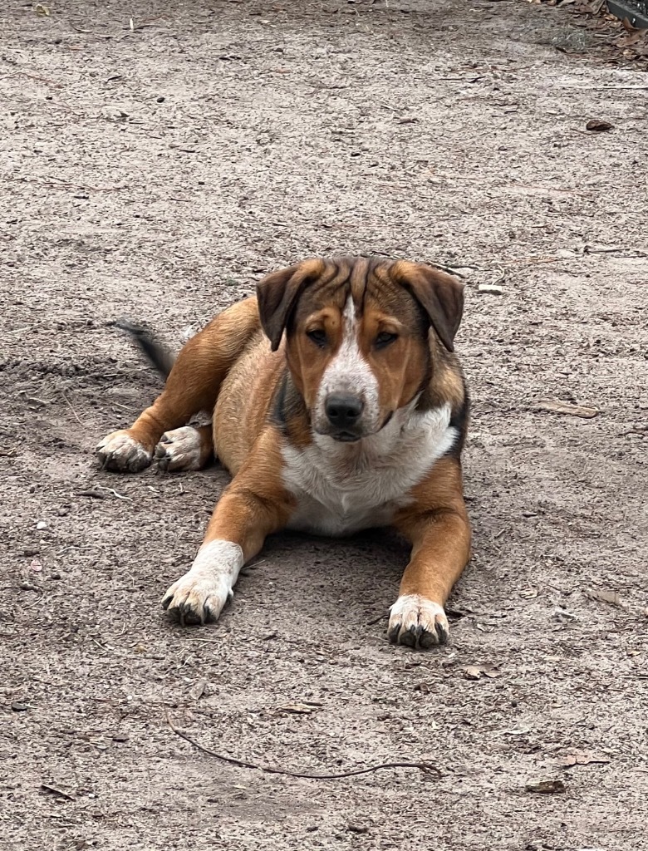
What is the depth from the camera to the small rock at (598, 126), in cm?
1043.0
